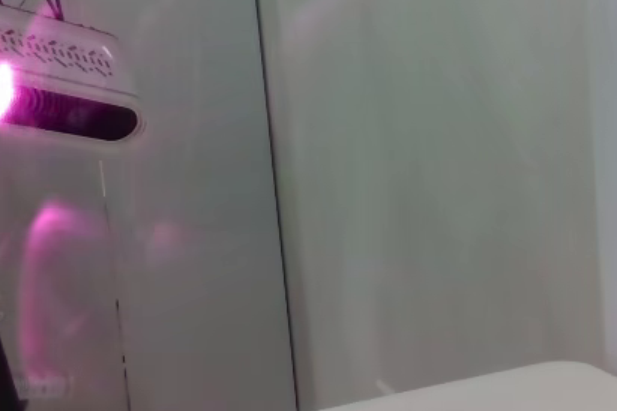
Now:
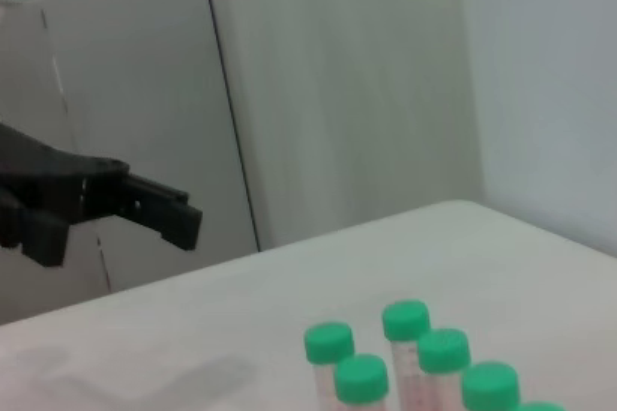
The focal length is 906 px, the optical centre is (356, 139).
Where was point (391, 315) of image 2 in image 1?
out of view
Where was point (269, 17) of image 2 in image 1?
[332, 125]
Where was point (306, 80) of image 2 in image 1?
[369, 196]
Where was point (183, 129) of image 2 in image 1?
[227, 241]
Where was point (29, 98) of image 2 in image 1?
[68, 196]
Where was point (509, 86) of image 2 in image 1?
out of view
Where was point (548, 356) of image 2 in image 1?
out of view
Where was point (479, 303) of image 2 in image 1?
out of view
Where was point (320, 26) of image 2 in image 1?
[390, 137]
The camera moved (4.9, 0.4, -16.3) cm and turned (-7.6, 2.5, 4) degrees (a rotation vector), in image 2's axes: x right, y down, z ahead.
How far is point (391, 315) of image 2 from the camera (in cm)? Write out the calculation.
Match in image 1: out of view, so can't triangulate
Depth ≈ 41.2 cm
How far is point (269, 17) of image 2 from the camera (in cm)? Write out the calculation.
Match in image 1: (332, 125)
Lens distortion: small
With the camera's turn undone = (332, 125) rotated by (7.6, -2.5, -4) degrees = (287, 7)
Shift in x = 287 - 269 = 18 px
Pixels from centre = 287 - 356 = -69 px
Depth = (focal length × move right - pixels from centre × move ahead) / shift = (906 × 4.9 - (-69) × (-16.3)) / 18 = (4439.4 - 1124.7) / 18 = 3314.7 / 18 = 184.1 cm
